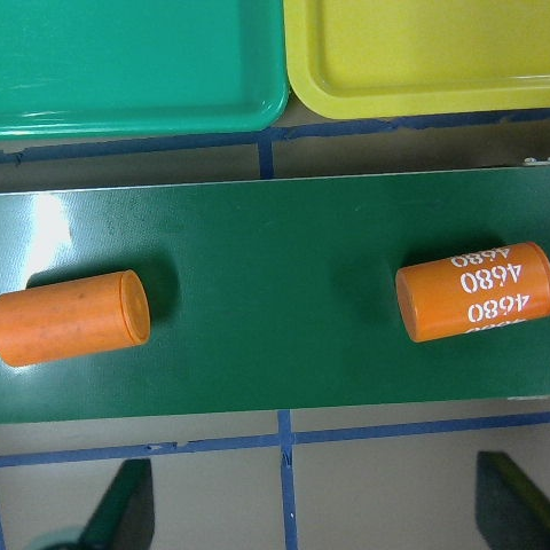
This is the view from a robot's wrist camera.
TCP lateral offset to the green tray at column 6, row 69	Left 20.1 centimeters.
end effector advance needed to reach the green tray at column 6, row 69	23.2 centimeters.
